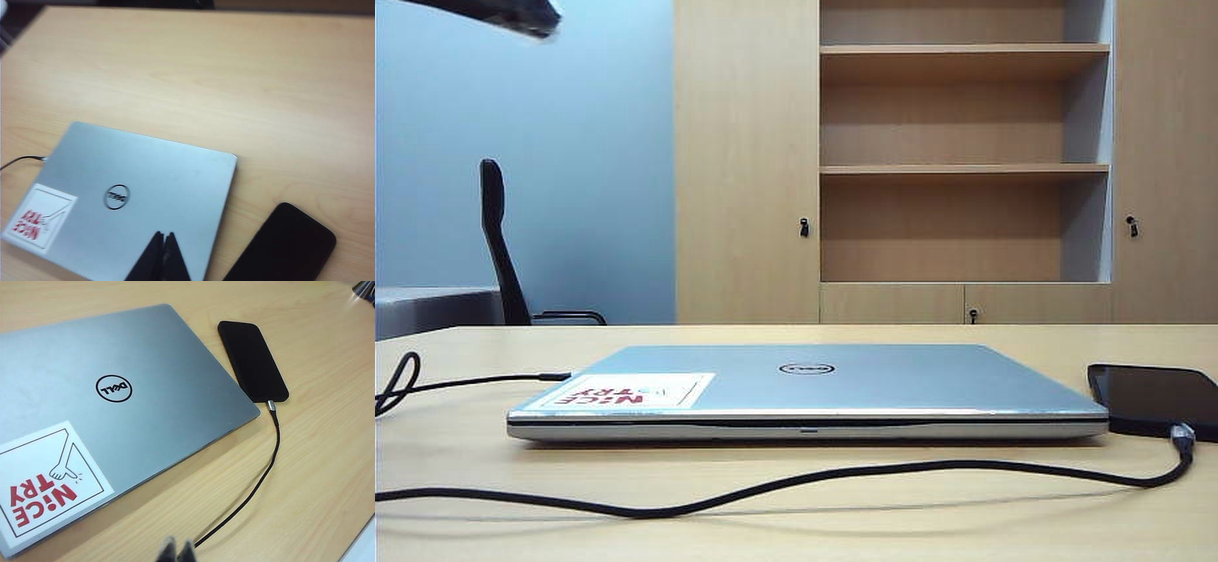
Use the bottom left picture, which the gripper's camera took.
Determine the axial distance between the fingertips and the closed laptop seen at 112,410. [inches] 9.1 in from the fingertips.
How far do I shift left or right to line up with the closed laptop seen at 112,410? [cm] For the closed laptop seen at 112,410: 9.8 cm to the left.
